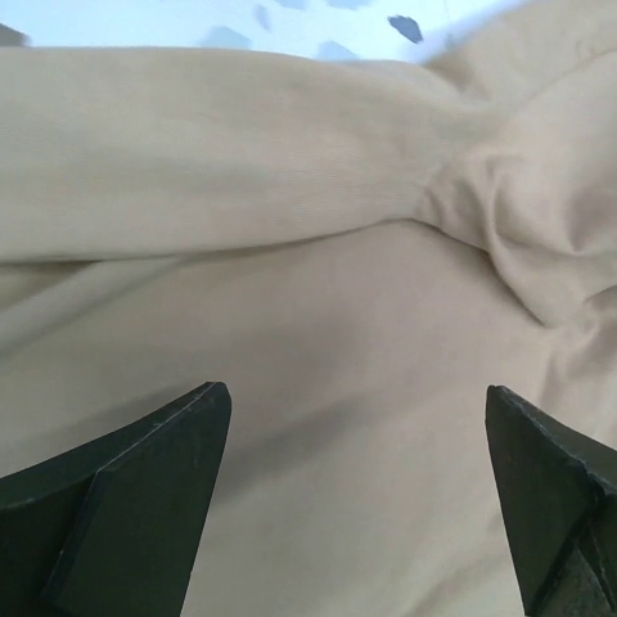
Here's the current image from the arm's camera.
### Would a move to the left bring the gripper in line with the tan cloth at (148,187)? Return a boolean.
True

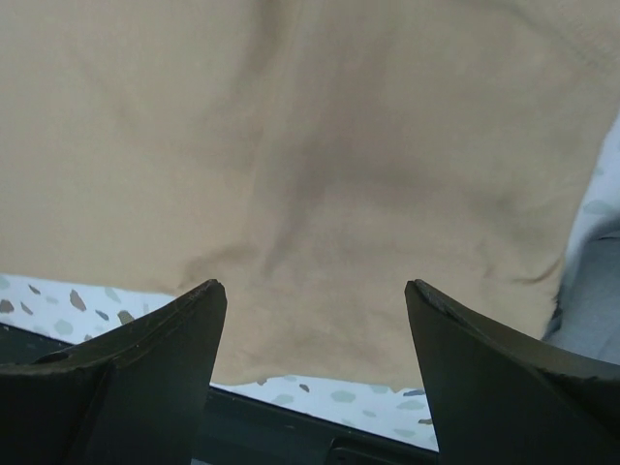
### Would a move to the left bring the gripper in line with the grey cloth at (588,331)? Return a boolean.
False

